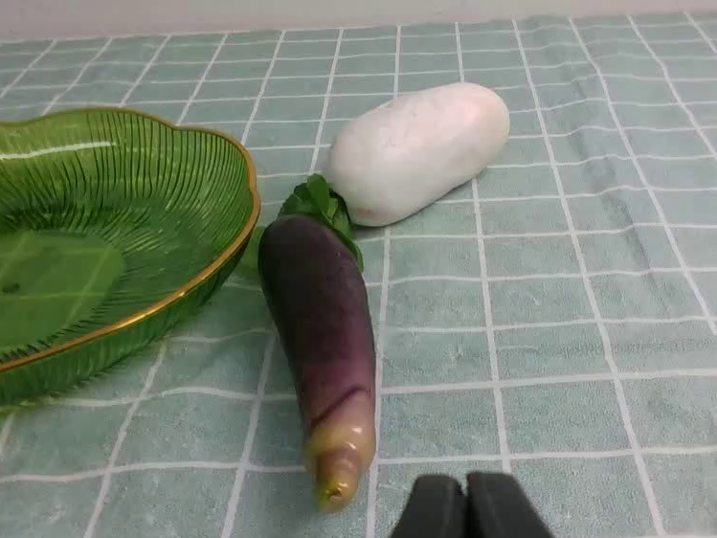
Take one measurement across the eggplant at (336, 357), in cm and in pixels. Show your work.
Real size ≈ 3.2 cm
Edge pixels: (291, 370), (374, 347)
Apparent size = √((374 − 291)² + (370 − 347)²) = 86 px
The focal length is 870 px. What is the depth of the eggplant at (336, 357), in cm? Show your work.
Distance = focal length × real size / apparent size = 870 × 3.2 / 86 = 32.4 cm
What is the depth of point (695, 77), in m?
0.609
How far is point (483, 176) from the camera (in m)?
0.500
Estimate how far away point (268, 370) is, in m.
0.362
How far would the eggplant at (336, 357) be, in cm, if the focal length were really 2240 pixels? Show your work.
Distance = focal length × real size / apparent size = 2240 × 3.2 / 86 = 83.3 cm
